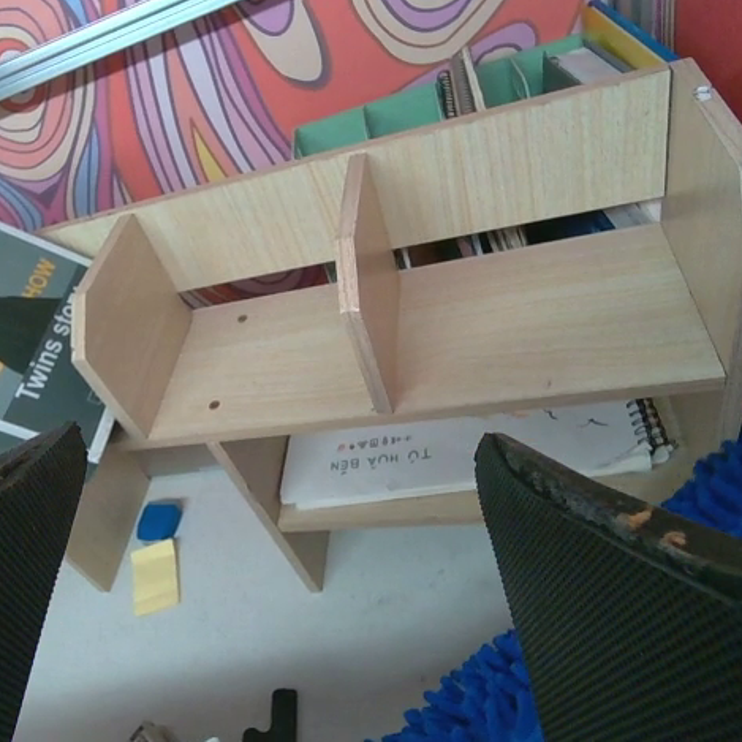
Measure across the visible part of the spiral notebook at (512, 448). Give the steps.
True size ≈ 29.1 cm
Opposite edges: (284, 474), (664, 431)
Size in pixels = √((664 - 284)² + (474 - 431)²) = 382 px
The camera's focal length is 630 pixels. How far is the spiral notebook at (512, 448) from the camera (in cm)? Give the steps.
Distance = focal length · true size / size in pixels = 630 · 29.1 / 382 = 48.0 cm
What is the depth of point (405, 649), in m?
0.537
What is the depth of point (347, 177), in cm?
39.7
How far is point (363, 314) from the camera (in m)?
0.346
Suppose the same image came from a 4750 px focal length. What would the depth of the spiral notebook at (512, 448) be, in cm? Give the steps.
Distance = focal length · true size / size in pixels = 4750 · 29.1 / 382 = 361.8 cm
